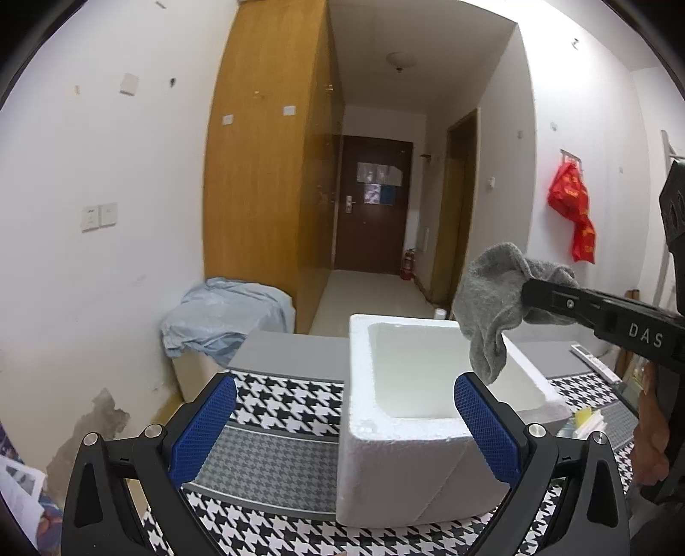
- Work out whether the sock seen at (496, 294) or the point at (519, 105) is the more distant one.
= point at (519, 105)
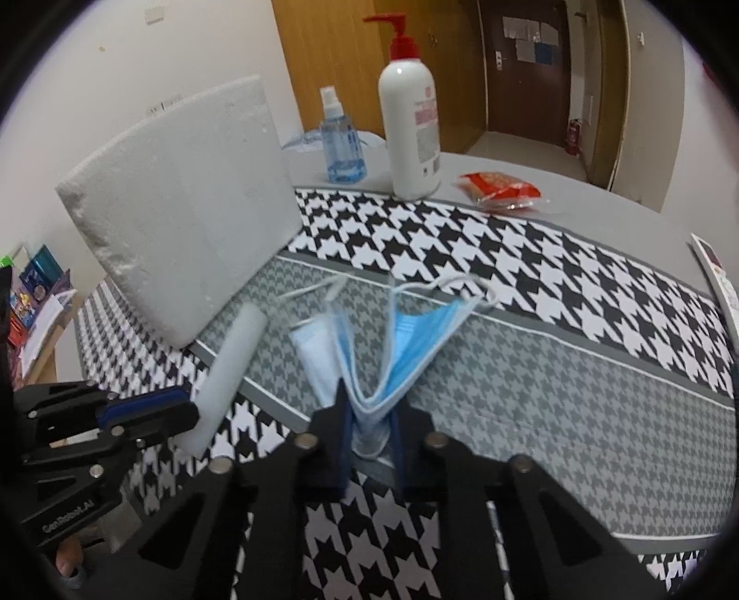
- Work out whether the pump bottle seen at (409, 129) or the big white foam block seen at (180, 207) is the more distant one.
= pump bottle
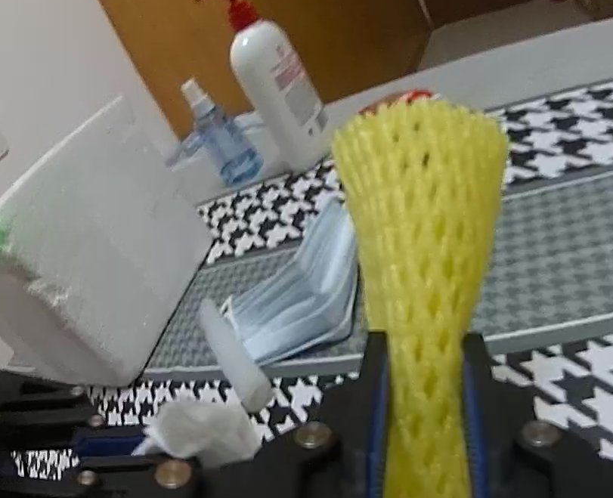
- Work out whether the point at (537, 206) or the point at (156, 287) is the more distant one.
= point at (156, 287)
